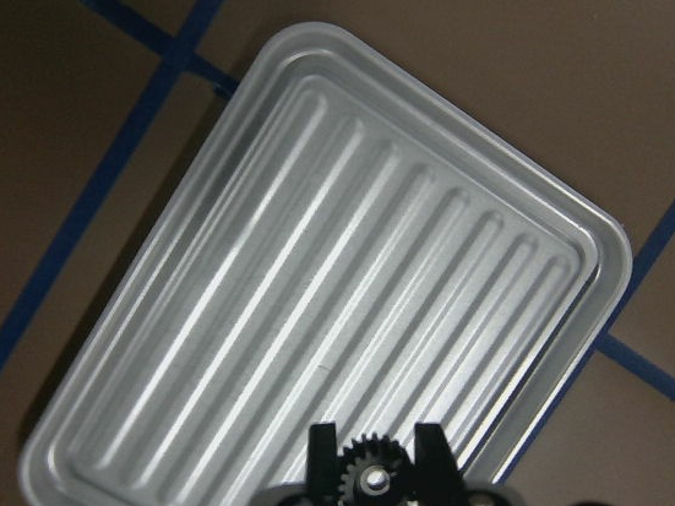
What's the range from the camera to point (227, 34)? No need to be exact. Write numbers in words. twenty-five centimetres
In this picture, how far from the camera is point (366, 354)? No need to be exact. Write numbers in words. twenty-seven centimetres
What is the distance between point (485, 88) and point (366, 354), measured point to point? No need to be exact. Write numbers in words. fourteen centimetres
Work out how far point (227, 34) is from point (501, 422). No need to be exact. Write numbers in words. twenty-two centimetres
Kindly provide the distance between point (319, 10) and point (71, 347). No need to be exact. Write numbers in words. nineteen centimetres
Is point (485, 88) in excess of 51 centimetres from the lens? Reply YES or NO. NO
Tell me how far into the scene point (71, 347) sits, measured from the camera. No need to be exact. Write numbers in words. twenty-six centimetres
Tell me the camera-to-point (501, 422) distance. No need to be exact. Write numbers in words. twenty-eight centimetres
